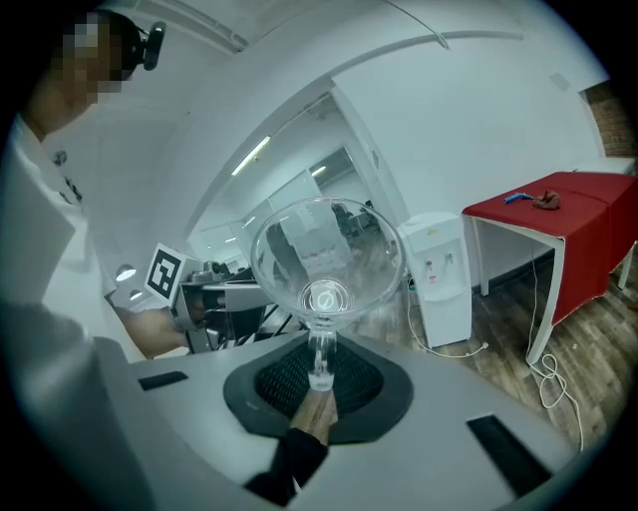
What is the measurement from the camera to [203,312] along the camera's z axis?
0.517 feet

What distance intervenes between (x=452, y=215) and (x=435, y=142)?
629mm

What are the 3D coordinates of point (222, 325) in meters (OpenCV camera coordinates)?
(-0.142, 0.101, 0.185)

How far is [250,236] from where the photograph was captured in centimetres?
401.3

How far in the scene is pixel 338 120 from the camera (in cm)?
236.6

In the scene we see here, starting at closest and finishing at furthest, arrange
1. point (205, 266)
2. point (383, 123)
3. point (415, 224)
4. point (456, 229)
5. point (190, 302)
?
point (190, 302)
point (205, 266)
point (456, 229)
point (415, 224)
point (383, 123)

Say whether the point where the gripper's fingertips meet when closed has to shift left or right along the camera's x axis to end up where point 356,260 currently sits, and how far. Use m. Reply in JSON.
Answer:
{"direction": "right", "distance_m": 0.035}

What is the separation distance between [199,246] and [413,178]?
4017mm

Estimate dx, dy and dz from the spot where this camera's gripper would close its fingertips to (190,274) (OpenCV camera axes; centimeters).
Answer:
(-16.2, -2.9, 5.3)

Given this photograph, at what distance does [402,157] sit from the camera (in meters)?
0.851

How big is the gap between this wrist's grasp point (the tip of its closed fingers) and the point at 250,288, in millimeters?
101

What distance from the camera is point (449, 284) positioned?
0.652 m

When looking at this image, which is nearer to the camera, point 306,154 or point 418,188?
point 418,188

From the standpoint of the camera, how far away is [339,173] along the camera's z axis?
313.2 cm

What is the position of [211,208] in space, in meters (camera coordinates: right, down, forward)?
(-2.754, -1.224, 3.231)

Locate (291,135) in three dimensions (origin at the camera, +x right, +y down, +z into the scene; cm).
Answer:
(-60.1, -251.6, 259.8)

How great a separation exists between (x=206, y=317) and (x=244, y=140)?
1.643m

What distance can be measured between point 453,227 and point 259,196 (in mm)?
3733

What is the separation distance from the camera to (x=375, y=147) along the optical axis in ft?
3.286

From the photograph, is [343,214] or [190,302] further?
[190,302]

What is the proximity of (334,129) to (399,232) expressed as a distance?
9.591ft

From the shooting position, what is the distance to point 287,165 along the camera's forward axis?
2.896 m

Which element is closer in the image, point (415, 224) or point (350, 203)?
point (350, 203)

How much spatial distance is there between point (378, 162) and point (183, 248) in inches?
146.35

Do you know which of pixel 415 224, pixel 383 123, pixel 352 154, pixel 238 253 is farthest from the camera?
pixel 238 253

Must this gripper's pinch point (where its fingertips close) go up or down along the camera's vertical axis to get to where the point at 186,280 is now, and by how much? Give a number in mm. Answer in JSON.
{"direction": "up", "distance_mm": 22}

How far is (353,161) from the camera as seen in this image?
255.9 cm
